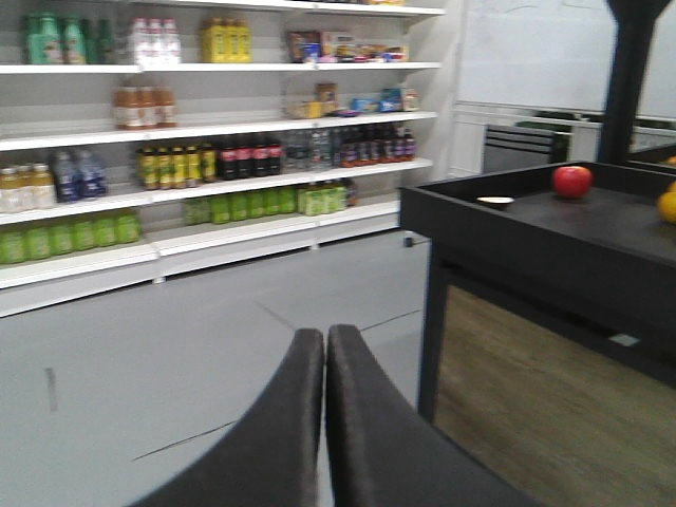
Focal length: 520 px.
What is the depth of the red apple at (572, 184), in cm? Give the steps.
Physical size ~ 8.4 cm
Opposite edges: (572, 166), (572, 198)
Apparent size = 198 - 166 = 32 px
Depth = focal length * physical size / apparent size = 520 * 8.4 / 32 = 136.5 cm
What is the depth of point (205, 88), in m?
2.873
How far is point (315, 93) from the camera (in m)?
3.255
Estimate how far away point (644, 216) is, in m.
1.260
